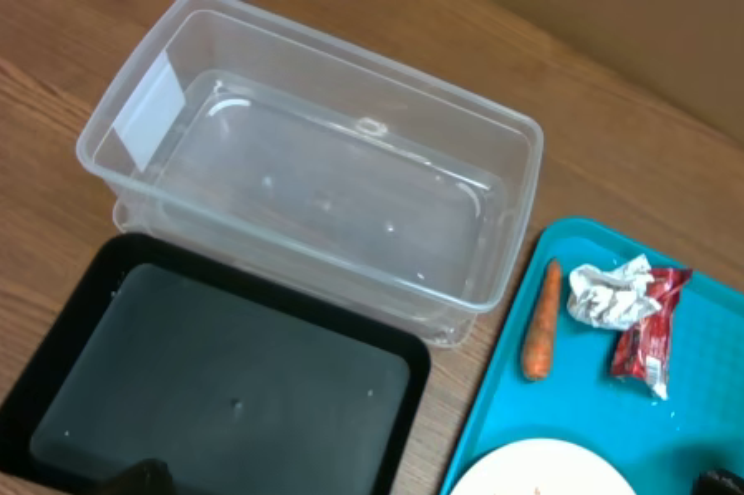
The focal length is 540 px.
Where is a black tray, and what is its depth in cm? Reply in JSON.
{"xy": [204, 371], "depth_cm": 42.5}
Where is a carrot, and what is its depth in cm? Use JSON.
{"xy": [539, 345], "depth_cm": 47.3}
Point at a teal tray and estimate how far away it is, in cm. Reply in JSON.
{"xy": [668, 439], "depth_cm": 49.6}
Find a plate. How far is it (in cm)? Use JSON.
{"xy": [545, 477], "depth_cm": 45.3}
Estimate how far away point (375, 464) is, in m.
0.43
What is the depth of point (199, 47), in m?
0.46
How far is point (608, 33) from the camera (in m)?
0.61
